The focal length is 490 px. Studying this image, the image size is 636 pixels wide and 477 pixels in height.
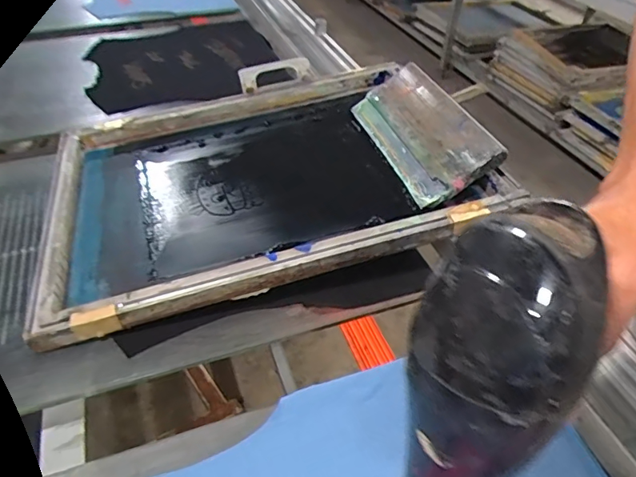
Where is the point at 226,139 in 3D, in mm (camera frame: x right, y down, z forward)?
(-133, -143, 702)

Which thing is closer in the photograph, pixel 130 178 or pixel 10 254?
pixel 10 254

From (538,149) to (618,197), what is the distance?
1.680 meters

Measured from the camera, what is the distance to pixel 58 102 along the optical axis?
0.785 meters

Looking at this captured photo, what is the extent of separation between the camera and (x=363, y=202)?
594 mm

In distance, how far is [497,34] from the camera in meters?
2.468

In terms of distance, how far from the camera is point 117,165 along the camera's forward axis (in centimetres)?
67.3

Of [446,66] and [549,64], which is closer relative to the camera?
[549,64]

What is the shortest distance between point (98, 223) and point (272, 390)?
2.649ft

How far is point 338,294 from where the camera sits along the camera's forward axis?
54.9 cm

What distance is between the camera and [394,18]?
8.605ft

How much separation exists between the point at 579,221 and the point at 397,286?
34.6cm

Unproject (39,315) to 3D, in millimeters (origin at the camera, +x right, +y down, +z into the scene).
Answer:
(-270, 75, 470)

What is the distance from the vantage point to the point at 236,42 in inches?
42.76

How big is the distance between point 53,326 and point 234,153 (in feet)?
1.083

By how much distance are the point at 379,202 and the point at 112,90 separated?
20.49 inches

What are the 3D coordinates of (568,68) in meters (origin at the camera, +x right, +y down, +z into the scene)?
(1.060, -0.719, 2.056)

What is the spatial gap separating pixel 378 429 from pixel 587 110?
5.955ft

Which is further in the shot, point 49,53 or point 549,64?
point 549,64

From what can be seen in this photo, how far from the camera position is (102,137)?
695mm

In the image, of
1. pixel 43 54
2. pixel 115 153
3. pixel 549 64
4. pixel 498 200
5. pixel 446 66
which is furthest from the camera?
pixel 446 66

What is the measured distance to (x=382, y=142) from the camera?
26.20 inches

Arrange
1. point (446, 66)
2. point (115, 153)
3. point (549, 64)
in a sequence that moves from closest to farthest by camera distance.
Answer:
point (115, 153), point (549, 64), point (446, 66)
